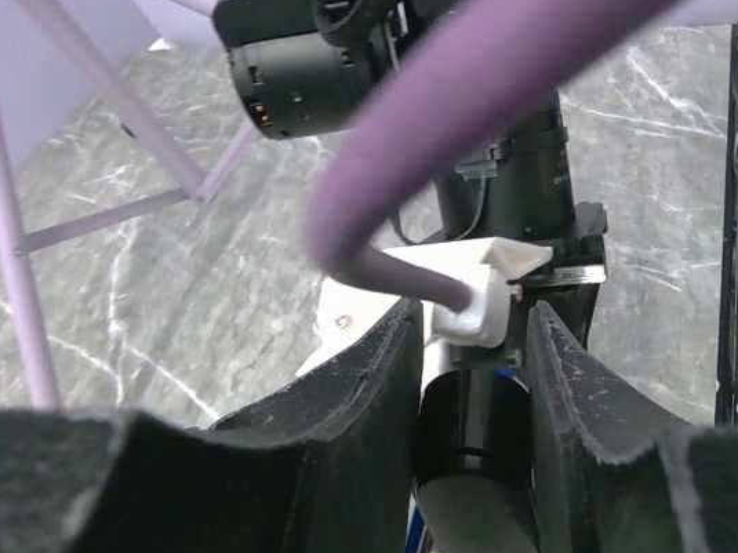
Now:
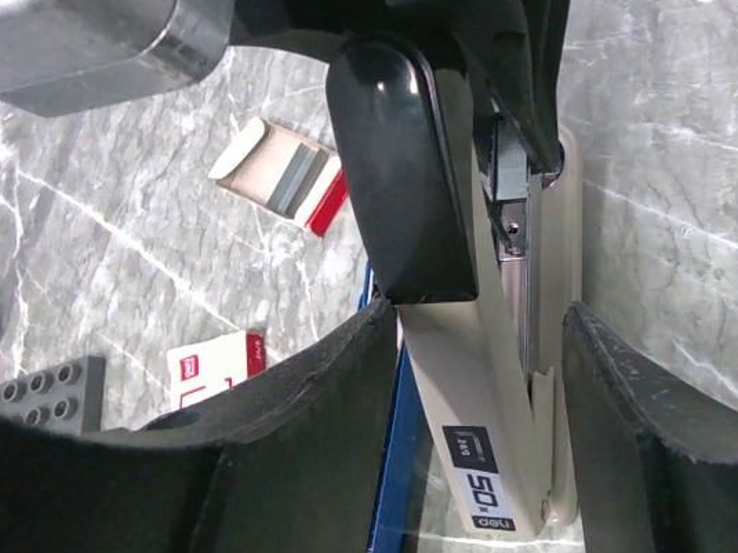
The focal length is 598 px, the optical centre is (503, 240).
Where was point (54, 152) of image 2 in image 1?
[158, 332]
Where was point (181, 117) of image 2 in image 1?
[272, 320]
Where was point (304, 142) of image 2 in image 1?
hidden
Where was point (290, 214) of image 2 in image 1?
hidden
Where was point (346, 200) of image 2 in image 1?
hidden
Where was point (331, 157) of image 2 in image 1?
hidden
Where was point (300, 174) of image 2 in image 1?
hidden
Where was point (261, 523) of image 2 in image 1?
on the gripper
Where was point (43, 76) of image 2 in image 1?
moved
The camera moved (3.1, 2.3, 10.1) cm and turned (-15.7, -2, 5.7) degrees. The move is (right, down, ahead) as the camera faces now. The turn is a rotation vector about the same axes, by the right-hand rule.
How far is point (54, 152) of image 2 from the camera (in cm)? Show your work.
Same point in image 1: (158, 332)
Lens distortion: small
With the camera's turn undone = (158, 332) rotated by (15.7, 2, -5.7) degrees = (192, 199)
Parallax in x = 192 - 54 = 138 px
Pixels from centre = 192 - 503 = -311 px
Depth = (focal length × move right - pixels from centre × move ahead) / parallax = (598 × 3.1 - (-311) × 10.1) / 138 = (1853.8 - (-3141.1)) / 138 = 4994.9 / 138 = 36.2 cm
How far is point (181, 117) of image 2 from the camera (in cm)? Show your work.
Same point in image 1: (272, 320)
Lens distortion: small
With the camera's turn undone = (272, 320) rotated by (15.7, 2, -5.7) degrees = (297, 177)
Parallax in x = 297 - 181 = 116 px
Pixels from centre = 297 - 503 = -206 px
Depth = (focal length × move right - pixels from centre × move ahead) / parallax = (598 × 3.1 - (-206) × 10.1) / 116 = (1853.8 - (-2080.6)) / 116 = 3934.4 / 116 = 33.9 cm
